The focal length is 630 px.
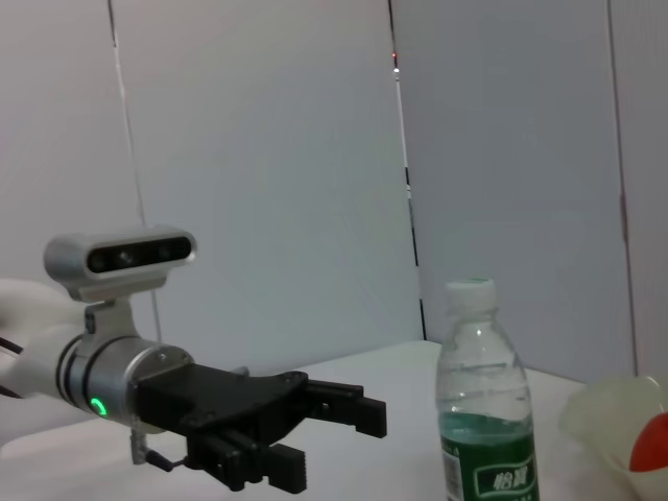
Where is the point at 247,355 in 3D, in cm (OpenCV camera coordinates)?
(-13.2, 14.7, 89.9)

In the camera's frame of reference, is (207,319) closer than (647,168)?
No

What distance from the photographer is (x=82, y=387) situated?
43.2cm

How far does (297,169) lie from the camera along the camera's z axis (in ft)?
2.966

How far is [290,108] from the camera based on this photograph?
0.894 m

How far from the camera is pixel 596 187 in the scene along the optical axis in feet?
2.146

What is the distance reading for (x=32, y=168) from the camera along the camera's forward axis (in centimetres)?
77.3

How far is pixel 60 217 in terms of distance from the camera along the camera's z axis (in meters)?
0.789

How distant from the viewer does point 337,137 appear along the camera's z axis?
924mm

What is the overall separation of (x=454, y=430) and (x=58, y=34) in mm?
675

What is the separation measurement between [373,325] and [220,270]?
0.250m

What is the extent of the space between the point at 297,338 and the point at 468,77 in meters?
0.431

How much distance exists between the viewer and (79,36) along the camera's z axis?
0.784m

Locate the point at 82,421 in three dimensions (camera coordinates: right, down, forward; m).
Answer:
(-0.322, 0.211, 0.796)

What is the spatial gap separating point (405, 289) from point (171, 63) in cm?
46.9

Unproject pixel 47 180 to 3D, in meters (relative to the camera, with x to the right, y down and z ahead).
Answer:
(-0.359, -0.088, 0.780)

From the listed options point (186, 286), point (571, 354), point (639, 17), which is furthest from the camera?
point (186, 286)

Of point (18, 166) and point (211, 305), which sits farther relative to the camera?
point (211, 305)

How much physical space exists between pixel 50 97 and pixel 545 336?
66.2 centimetres

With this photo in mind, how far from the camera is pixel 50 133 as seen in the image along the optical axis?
0.778 metres

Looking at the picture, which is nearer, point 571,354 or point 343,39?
point 571,354

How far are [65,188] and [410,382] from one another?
0.493 m

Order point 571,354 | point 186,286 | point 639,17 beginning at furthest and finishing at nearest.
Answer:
point 186,286 → point 571,354 → point 639,17
